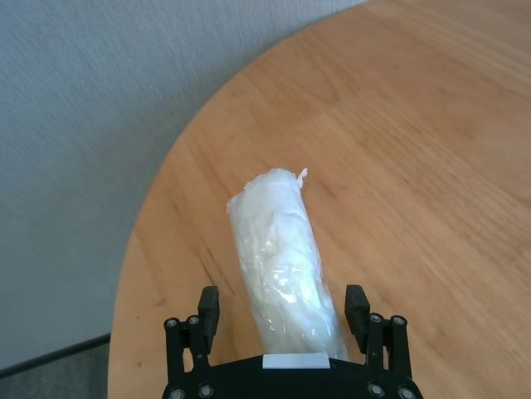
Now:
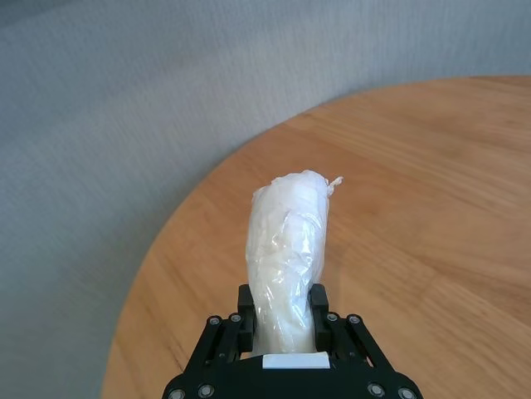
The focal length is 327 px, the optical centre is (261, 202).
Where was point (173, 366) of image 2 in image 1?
[202, 276]
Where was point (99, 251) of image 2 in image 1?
[118, 131]
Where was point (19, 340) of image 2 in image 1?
[31, 211]
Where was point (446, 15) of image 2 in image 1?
out of view
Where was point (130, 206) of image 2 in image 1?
[158, 83]
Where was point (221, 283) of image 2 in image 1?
hidden
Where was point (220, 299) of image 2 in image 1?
hidden
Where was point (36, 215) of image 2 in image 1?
[47, 74]
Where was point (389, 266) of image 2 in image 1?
[482, 205]
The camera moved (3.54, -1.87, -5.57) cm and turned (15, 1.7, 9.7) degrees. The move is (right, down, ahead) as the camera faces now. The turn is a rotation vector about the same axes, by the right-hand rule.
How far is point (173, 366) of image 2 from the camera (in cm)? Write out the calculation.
Match in image 1: (202, 276)
Lens distortion: small
Without the rotation = (202, 276) rotated by (-15, -1.7, -9.7) degrees = (208, 386)
Disparity in x = 208 - 173 = 35 px
Pixels from centre = 208 - 261 = -53 px
Depth = (focal length · move right - pixels from centre · move ahead) / disparity = (327 · 3.54 - (-53) · (-5.57)) / 35 = (1157.58 - 295.21) / 35 = 862.37 / 35 = 24.6 cm
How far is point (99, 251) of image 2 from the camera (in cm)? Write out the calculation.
Match in image 1: (118, 131)
Lens distortion: small
Without the rotation = (118, 131) rotated by (-15, -1.7, -9.7) degrees = (105, 243)
Disparity in y = 243 - 251 = -8 px, too small to triangulate
Estimated depth ≈ 45.2 cm
